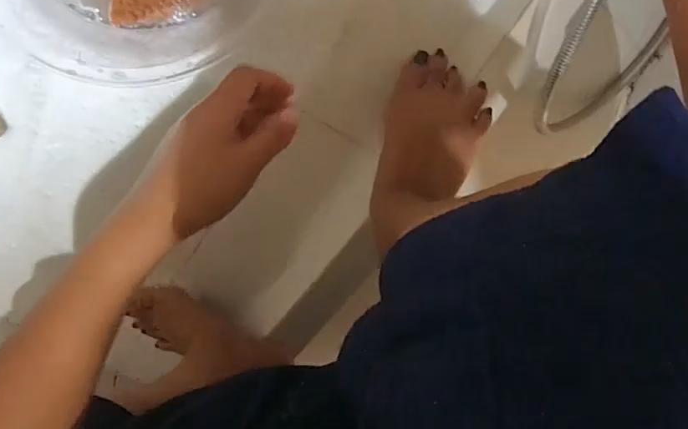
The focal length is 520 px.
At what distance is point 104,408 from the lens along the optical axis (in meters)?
0.378

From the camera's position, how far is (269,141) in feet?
0.968

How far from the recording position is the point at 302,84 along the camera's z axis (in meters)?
0.489

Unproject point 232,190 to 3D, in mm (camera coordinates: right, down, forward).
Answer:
(-63, -13, 286)

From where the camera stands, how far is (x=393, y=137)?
18.69 inches

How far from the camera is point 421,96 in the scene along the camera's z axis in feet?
1.526

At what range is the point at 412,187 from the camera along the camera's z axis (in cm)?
47.7

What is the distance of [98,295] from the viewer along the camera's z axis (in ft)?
0.816

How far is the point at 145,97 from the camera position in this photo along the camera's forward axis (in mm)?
480

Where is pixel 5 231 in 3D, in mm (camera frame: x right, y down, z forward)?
(-404, 33, 521)

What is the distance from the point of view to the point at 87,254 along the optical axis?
251mm
